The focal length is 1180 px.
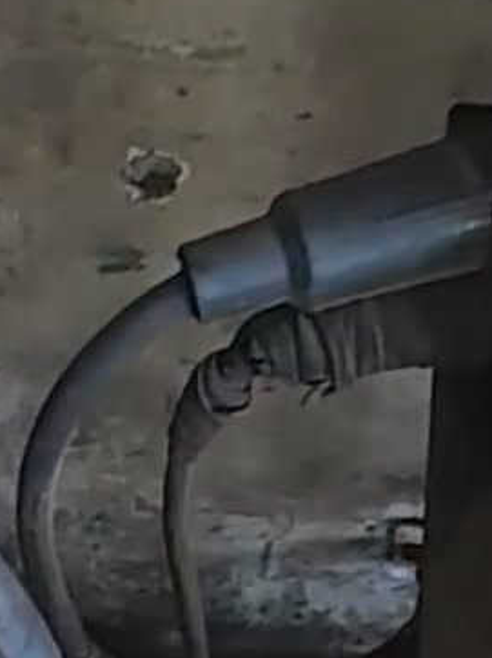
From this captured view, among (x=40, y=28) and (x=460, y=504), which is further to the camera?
(x=40, y=28)

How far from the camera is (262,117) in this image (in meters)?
0.604

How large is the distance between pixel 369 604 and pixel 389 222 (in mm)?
725

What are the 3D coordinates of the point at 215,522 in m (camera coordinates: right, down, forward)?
(-0.024, 0.152, 0.919)

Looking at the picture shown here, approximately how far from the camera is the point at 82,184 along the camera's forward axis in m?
0.662

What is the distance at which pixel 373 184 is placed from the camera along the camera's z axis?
33.6 centimetres

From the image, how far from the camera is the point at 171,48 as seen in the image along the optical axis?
58.4cm

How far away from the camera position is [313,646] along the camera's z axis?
1.064 m

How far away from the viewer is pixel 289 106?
0.596 meters

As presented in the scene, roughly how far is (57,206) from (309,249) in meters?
0.375

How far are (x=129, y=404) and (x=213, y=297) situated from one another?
489 millimetres

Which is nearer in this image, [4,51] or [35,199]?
[4,51]

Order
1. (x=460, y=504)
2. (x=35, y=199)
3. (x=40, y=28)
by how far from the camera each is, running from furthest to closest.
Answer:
(x=35, y=199) > (x=40, y=28) > (x=460, y=504)

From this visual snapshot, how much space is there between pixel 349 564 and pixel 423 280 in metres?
0.630

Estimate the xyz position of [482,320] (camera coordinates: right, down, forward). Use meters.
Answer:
(0.071, -0.002, 0.367)

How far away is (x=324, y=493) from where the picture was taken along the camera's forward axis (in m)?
0.870

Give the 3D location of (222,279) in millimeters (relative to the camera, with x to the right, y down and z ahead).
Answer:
(-7, -13, 330)

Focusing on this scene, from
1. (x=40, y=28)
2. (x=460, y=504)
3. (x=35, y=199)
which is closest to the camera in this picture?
(x=460, y=504)

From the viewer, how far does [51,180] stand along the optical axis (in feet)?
2.175

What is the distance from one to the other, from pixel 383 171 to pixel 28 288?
0.424 meters

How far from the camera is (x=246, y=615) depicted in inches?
40.41

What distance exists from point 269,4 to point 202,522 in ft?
1.558
